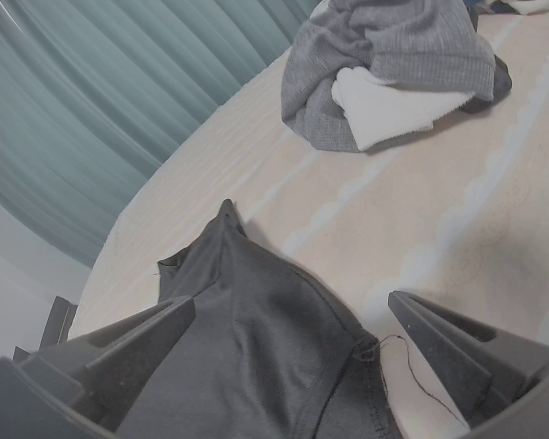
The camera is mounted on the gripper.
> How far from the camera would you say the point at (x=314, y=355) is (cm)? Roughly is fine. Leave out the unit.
10
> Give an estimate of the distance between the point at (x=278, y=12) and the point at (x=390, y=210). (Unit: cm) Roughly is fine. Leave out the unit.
142
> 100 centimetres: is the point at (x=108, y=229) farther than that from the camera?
Yes
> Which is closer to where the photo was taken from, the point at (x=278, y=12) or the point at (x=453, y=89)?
point at (x=453, y=89)
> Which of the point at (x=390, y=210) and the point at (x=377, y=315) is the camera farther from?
point at (x=390, y=210)
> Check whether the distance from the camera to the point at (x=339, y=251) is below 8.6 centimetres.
No
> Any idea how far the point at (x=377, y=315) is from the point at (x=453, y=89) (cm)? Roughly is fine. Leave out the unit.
15
